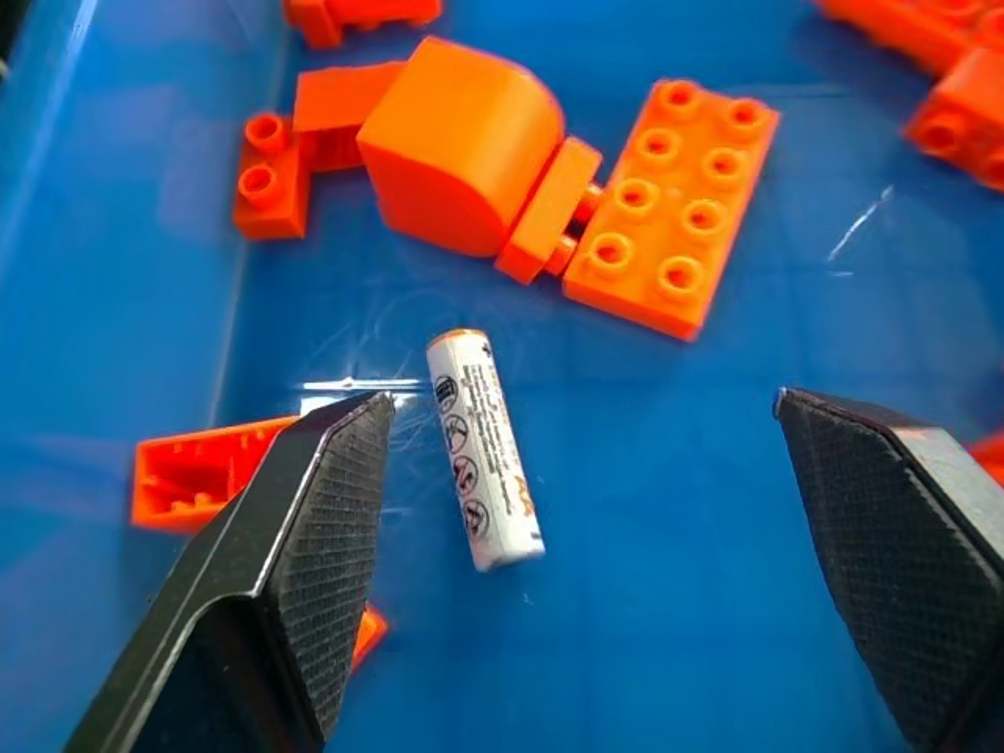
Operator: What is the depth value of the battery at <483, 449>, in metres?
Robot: About 0.123 metres.
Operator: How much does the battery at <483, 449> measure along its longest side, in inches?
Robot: About 1.9 inches.
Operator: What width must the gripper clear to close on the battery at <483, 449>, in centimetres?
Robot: About 1.3 centimetres.
